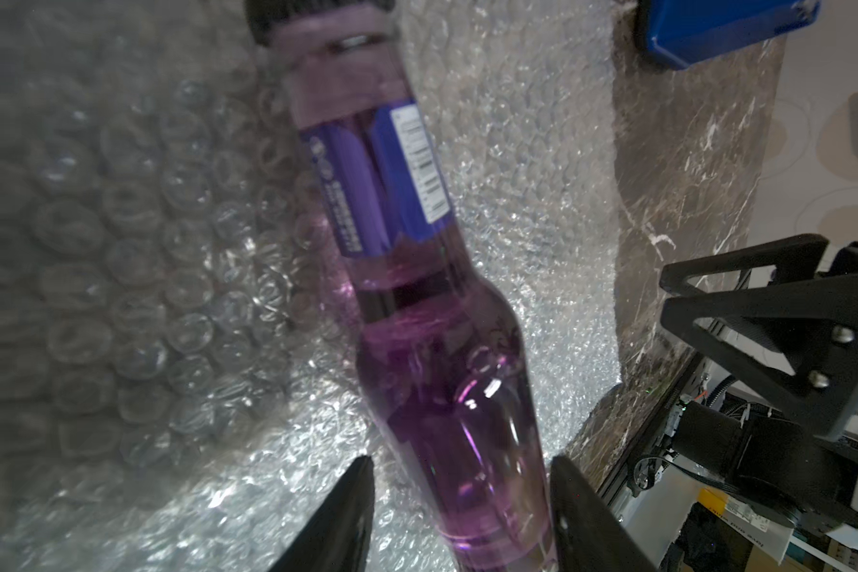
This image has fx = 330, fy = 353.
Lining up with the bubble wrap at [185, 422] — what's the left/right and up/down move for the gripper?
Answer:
76 mm to the left and 17 mm up
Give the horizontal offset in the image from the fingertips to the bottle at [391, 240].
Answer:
15 mm to the left
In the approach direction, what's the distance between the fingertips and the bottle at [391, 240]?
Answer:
7 mm
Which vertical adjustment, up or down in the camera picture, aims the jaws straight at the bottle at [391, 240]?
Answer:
Up
